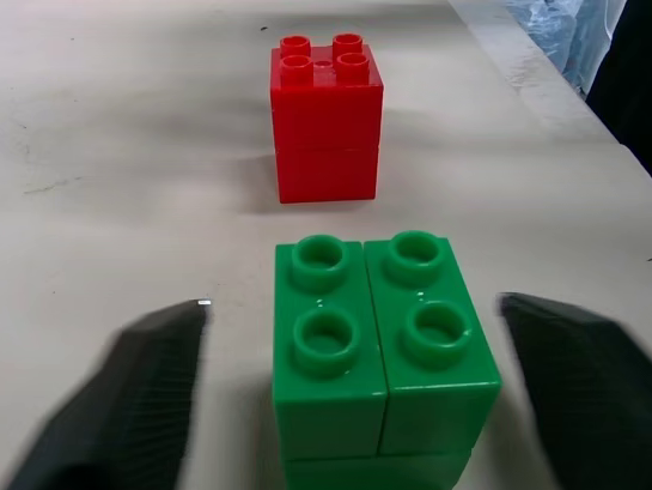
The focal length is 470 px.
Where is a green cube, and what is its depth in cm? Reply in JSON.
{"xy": [330, 389], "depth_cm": 6.9}
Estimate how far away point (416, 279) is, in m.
0.082
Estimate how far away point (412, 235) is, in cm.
8.8
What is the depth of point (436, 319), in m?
0.077
